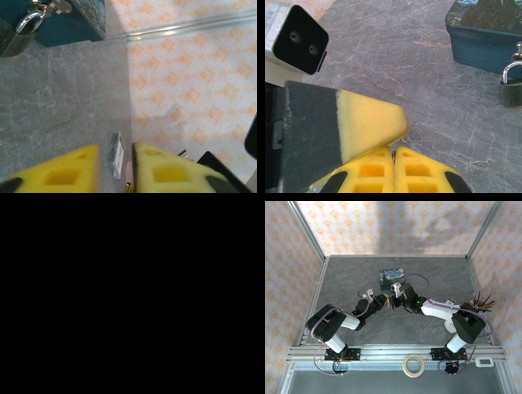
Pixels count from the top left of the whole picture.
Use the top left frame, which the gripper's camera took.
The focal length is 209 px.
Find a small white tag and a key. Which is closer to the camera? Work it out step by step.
Small white tag: pixel (116, 155), depth: about 46.0 cm
Key: pixel (61, 6), depth: about 17.2 cm
Comparison: 17.2 < 46.0
Closer: key
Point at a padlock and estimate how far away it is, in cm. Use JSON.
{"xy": [17, 39], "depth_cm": 17.4}
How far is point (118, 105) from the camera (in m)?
0.565
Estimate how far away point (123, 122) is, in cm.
59.8
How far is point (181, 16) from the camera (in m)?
0.769
